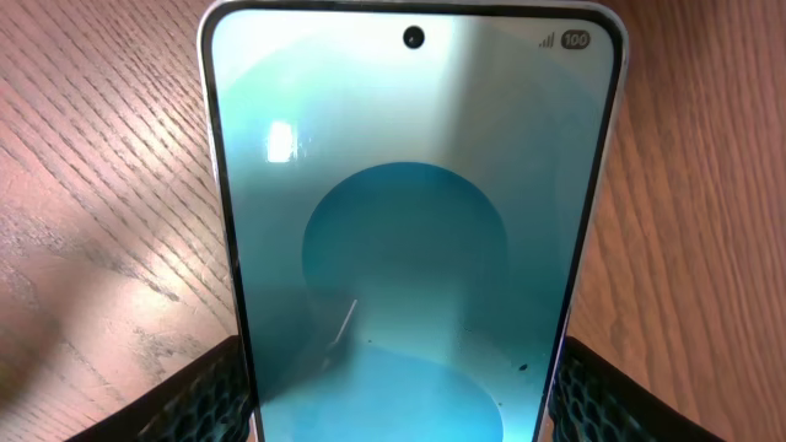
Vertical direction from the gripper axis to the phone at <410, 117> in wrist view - up
